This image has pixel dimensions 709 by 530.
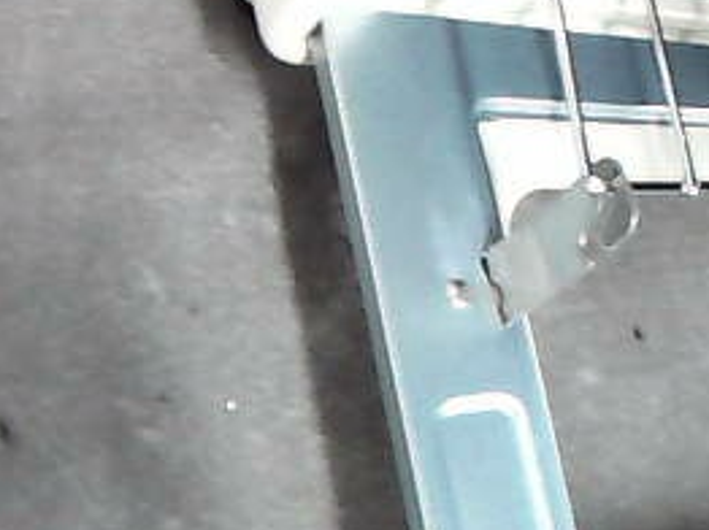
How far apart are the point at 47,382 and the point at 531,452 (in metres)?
0.09

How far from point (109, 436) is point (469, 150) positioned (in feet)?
0.28

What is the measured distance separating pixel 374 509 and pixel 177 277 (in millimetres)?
61

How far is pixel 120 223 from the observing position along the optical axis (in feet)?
0.83

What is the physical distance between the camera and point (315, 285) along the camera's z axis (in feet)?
0.88

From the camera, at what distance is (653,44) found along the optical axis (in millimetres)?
289

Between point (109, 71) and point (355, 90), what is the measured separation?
2.23 inches

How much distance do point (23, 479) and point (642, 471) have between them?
5.44 inches

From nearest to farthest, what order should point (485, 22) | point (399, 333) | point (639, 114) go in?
point (399, 333) < point (485, 22) < point (639, 114)

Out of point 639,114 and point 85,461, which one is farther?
point 639,114

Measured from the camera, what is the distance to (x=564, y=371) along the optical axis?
286 millimetres

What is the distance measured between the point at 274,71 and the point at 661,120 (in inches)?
3.46

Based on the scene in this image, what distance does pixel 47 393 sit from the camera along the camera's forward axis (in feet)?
0.78

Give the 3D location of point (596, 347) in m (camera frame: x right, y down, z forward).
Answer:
(0.058, 0.020, 0.292)

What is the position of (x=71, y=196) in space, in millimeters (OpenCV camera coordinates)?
(-53, -13, 252)

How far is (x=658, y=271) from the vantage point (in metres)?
0.31

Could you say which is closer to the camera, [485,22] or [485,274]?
[485,274]

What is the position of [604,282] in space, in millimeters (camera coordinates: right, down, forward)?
(61, 4, 301)

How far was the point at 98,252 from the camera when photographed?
0.822ft

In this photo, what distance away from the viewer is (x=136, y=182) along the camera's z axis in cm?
25.9

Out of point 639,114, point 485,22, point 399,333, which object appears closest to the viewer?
point 399,333

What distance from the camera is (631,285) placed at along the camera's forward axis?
0.996 feet
